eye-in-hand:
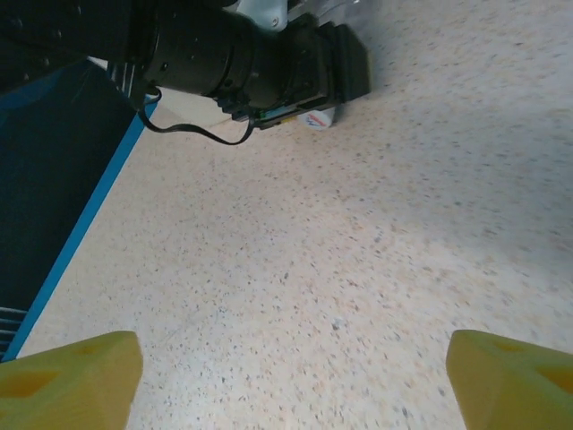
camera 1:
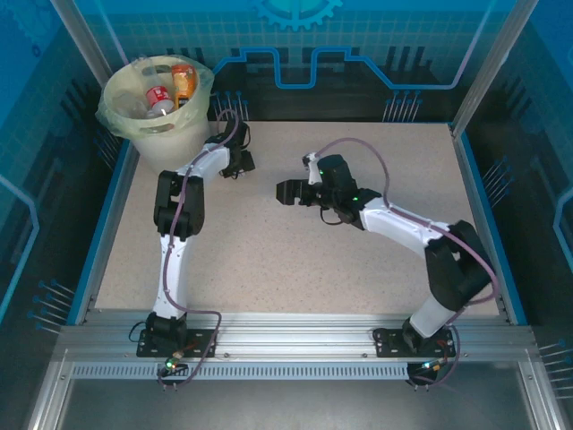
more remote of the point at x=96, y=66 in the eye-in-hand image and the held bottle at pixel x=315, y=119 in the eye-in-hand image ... The point at x=96, y=66 in the eye-in-hand image.
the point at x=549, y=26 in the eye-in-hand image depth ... 0.257 meters.
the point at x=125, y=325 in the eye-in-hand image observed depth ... 0.404 meters.
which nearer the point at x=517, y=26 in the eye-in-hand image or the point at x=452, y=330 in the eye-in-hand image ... The point at x=452, y=330 in the eye-in-hand image.
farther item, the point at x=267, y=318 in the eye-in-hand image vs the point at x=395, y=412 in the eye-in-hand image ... The point at x=267, y=318 in the eye-in-hand image.
